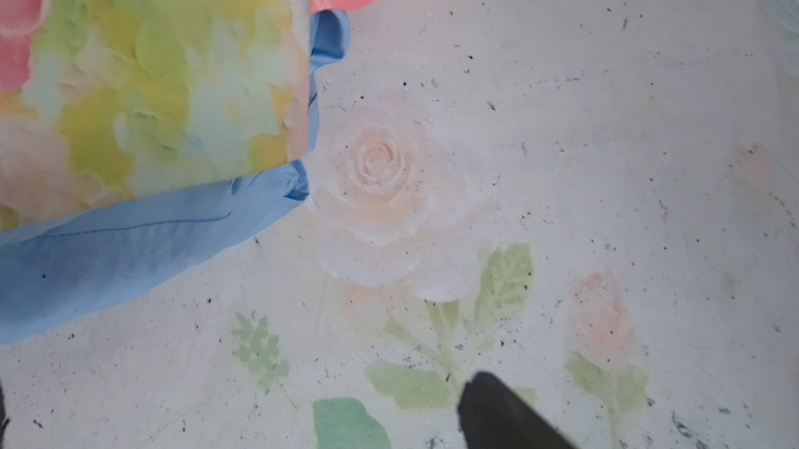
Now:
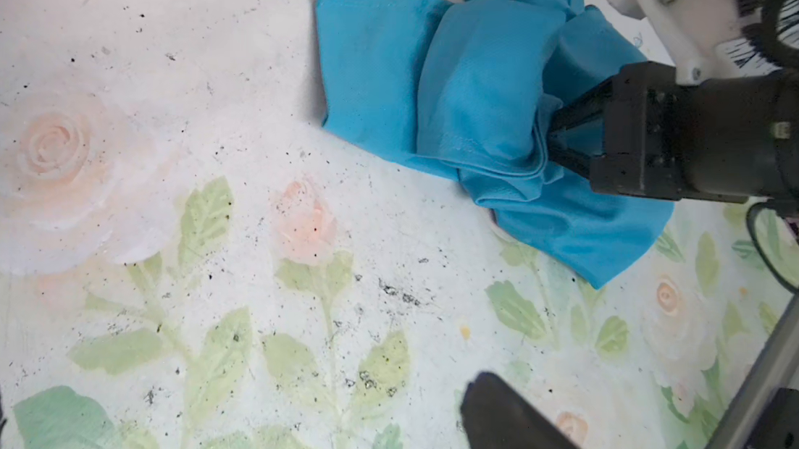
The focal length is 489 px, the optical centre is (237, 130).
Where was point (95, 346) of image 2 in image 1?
[390, 372]
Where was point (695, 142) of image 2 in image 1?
moved
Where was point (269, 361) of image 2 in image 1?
out of view
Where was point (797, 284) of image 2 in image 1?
out of view
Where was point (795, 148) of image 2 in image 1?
moved
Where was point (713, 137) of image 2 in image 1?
moved
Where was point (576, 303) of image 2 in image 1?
out of view
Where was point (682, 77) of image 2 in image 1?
moved
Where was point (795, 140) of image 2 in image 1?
moved
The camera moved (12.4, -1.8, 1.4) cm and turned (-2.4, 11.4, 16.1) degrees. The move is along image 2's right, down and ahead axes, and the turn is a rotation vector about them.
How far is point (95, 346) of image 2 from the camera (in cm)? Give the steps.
Same point in image 1: (390, 372)
Lens distortion: small, but non-square pixels can throw off triangulation
Depth by eye ≈ 24.5 cm
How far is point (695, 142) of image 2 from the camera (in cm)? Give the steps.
Same point in image 1: it moved, so can't triangulate
Depth by eye ≈ 24.9 cm
